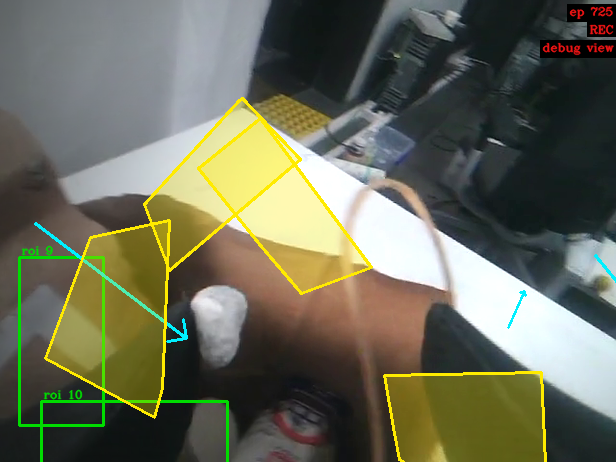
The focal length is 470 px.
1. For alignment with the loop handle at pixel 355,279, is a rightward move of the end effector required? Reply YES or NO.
YES
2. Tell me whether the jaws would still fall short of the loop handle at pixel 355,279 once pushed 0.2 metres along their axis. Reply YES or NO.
NO
